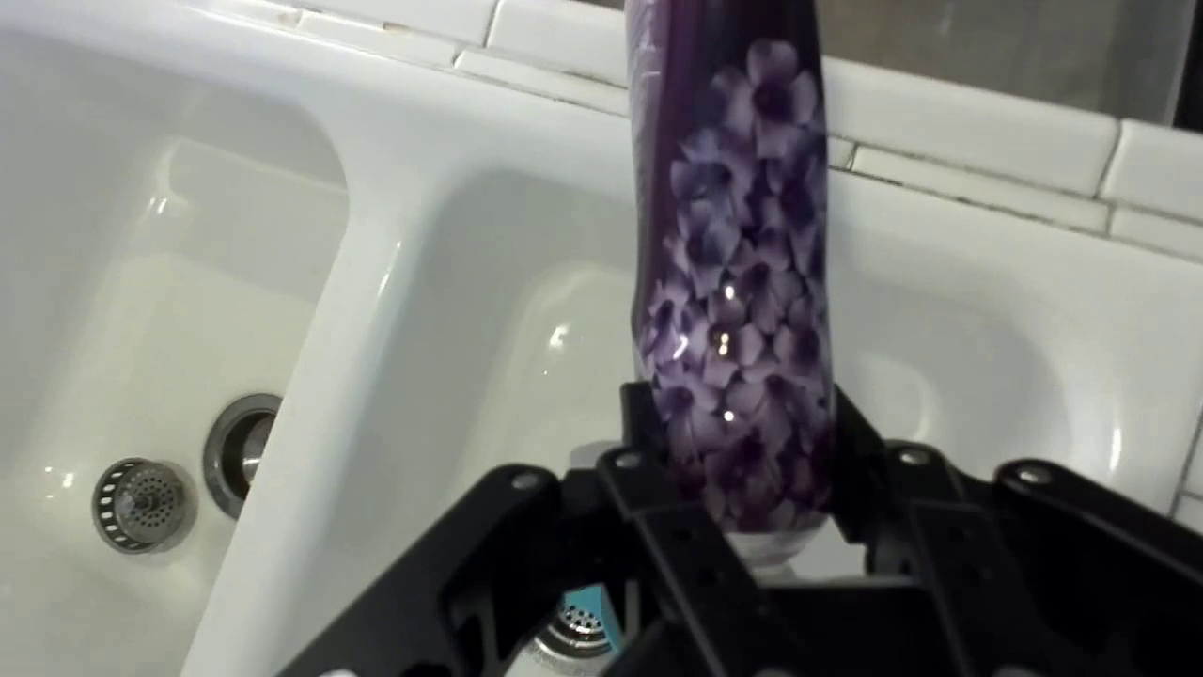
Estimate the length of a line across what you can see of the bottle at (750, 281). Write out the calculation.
Actual span ≈ 4.0 cm
Endpoints: (636, 285), (825, 280)
Span in the image = √((825 − 636)² + (285 − 280)²) = 189 px
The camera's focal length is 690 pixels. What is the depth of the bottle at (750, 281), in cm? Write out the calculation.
Distance = focal length × actual span / span in the image = 690 × 4.0 / 189 = 14.6 cm
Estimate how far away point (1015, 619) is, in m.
0.079
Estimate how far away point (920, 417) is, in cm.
38.6
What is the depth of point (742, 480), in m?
0.143
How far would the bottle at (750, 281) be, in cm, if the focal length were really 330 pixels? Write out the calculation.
Distance = focal length × actual span / span in the image = 330 × 4.0 / 189 = 7.0 cm
